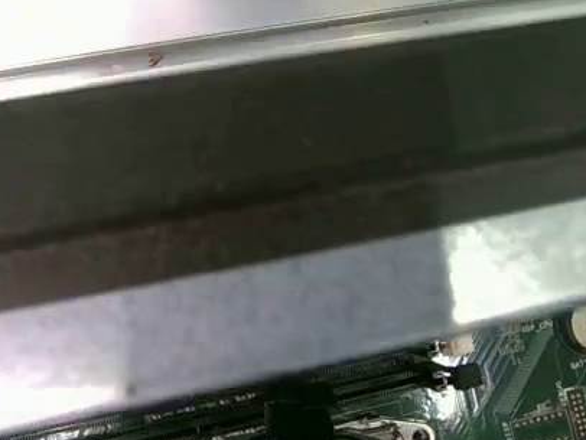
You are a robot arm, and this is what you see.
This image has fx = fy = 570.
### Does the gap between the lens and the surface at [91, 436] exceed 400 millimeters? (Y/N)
N

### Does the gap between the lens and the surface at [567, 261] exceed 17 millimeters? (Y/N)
Y

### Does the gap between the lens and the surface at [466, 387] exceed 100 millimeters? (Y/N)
Y

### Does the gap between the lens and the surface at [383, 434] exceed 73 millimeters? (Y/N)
Y

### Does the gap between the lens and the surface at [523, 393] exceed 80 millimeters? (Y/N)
Y

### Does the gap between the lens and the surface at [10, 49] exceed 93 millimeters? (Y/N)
Y

